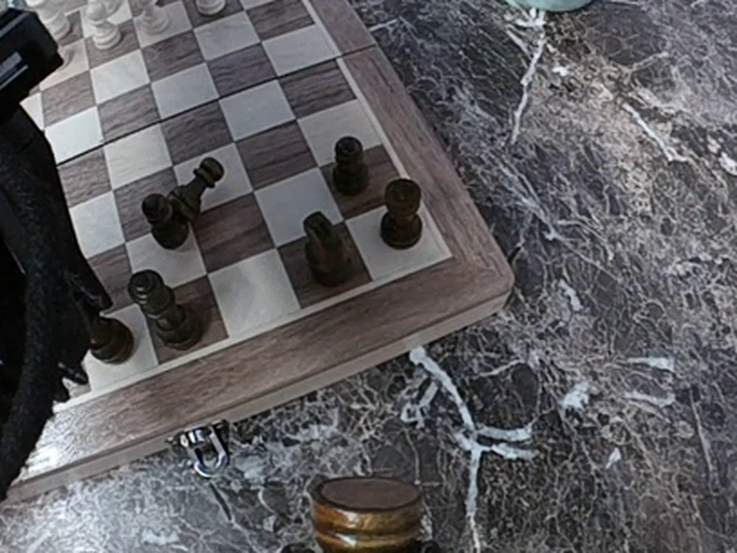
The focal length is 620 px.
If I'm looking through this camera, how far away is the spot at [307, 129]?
Close to 11.0 in.
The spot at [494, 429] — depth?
The camera is 9.7 in from the spot at [494, 429].
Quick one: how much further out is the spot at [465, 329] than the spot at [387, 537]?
7.2 in.
